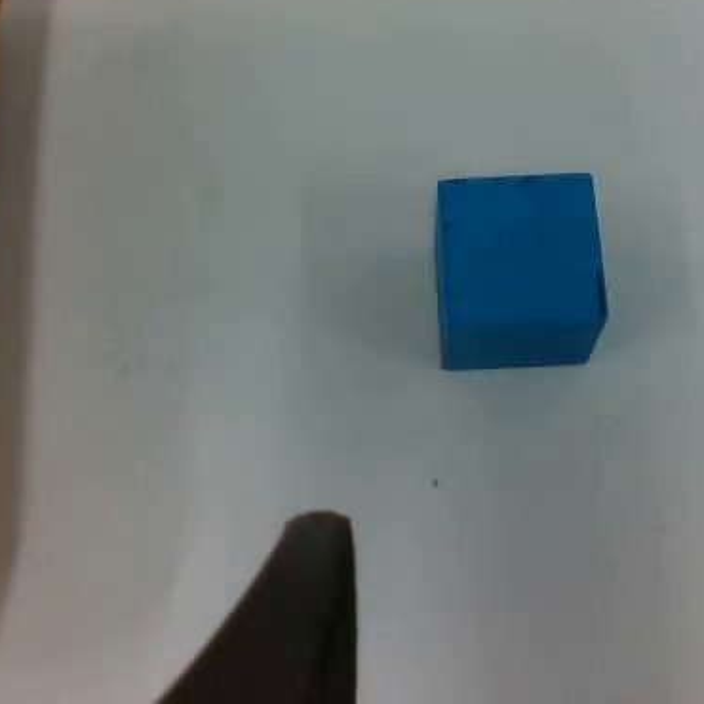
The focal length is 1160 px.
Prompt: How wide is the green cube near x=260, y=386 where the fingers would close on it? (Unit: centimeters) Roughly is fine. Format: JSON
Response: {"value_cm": null}

